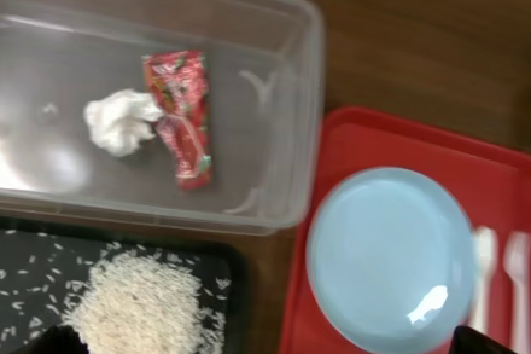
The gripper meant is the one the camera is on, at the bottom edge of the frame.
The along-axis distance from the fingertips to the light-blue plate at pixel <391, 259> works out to 27 centimetres.
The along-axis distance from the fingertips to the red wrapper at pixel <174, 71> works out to 31 centimetres.
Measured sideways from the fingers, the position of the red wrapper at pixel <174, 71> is 9 centimetres left.
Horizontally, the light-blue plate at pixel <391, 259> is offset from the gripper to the right.
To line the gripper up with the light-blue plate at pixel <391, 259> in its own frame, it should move 13 centimetres right and 15 centimetres down.
